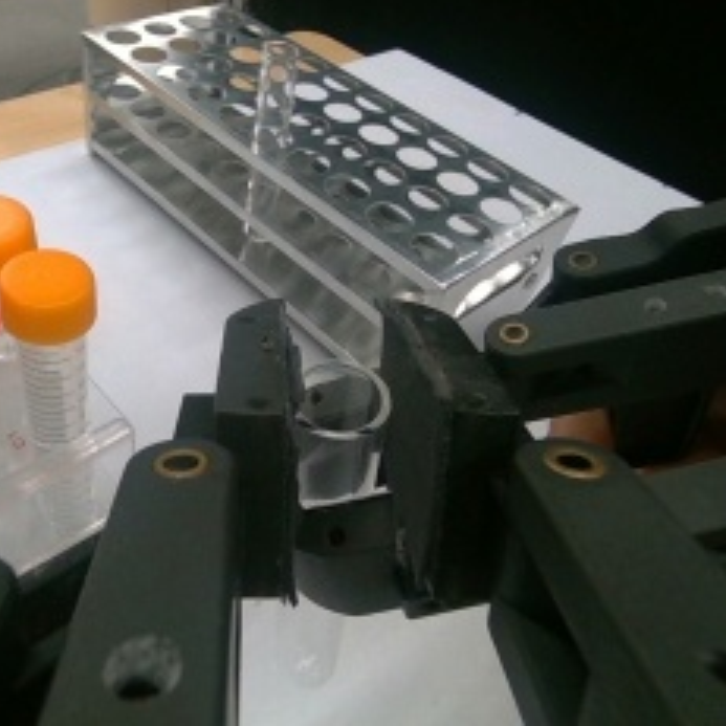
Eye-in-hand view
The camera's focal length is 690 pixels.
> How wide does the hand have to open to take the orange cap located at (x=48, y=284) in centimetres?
1.9 cm
